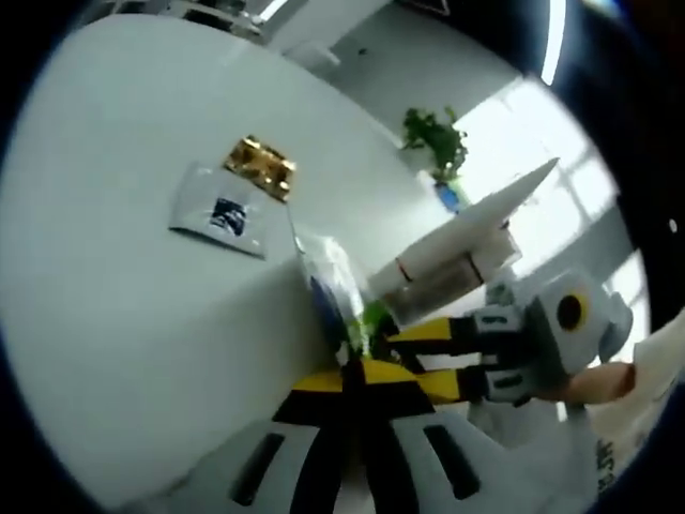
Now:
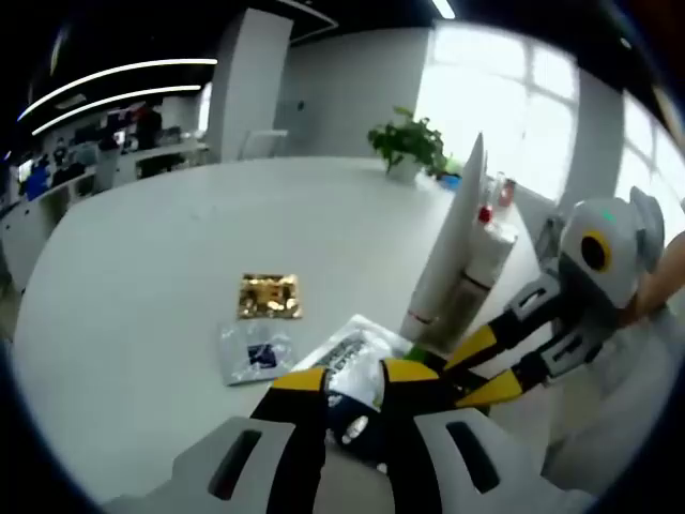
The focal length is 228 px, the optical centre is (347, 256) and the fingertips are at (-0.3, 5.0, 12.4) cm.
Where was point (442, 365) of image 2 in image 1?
[396, 333]
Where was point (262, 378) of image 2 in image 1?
[217, 240]
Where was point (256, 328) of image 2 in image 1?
[236, 187]
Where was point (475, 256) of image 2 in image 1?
[484, 250]
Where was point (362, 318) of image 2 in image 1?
[337, 245]
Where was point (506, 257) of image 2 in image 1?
[508, 266]
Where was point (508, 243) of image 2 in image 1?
[517, 257]
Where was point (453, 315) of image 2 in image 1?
[435, 288]
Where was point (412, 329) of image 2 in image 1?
[387, 280]
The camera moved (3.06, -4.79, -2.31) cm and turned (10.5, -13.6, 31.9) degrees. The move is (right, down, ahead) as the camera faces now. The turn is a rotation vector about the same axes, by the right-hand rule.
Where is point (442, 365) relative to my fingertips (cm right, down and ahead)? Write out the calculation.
In image 1: (396, 333)
Lens distortion: too large to triangulate
Estimated depth ≈ 17.5 cm
Right of the camera ≈ 8.6 cm
Down from the camera ≈ 9.9 cm
From the fingertips = (right, down, depth) - fingertips = (8.6, 9.9, 17.5) - (-0.3, 5.0, 12.4) = (8.9, 4.9, 5.1) cm
If I closed now, would that point be between the fingertips? no
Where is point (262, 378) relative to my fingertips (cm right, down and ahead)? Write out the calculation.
In image 1: (217, 240)
Lens distortion: too large to triangulate
Estimated depth ≈ 14.5 cm
Right of the camera ≈ -6.4 cm
Down from the camera ≈ 9.2 cm
From the fingertips = (right, down, depth) - fingertips = (-6.4, 9.2, 14.5) - (-0.3, 5.0, 12.4) = (-6.1, 4.2, 2.1) cm
If I closed now, would that point be between the fingertips? no
